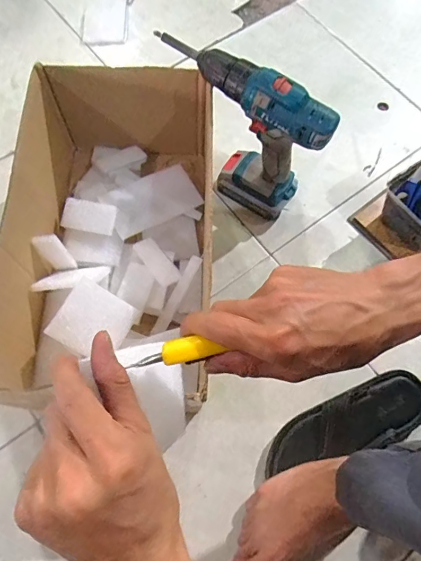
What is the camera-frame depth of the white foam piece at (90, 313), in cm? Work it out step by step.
Opposite edges: (62, 303), (122, 342)
True span across the line of sight ~ 8.6 cm
Apparent span = sqrt((122 - 62)**2 + (342 - 303)**2) = 72 px
Focal length ~ 410 px
Distance from the camera = focal length * true span / apparent span = 410 * 8.6 / 72 = 49.0 cm
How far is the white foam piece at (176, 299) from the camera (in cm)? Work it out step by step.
Opposite edges: (197, 256), (156, 334)
True span across the line of sight ~ 12.3 cm
Apparent span = sqrt((197 - 156)**2 + (334 - 256)**2) = 88 px
Distance from the camera = focal length * true span / apparent span = 410 * 12.3 / 88 = 57.3 cm
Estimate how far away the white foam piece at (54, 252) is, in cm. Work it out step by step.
Opposite edges: (32, 239), (77, 268)
True span across the line of sight ~ 7.1 cm
Apparent span = sqrt((77 - 32)**2 + (268 - 239)**2) = 54 px
Distance from the camera = focal length * true span / apparent span = 410 * 7.1 / 54 = 53.9 cm
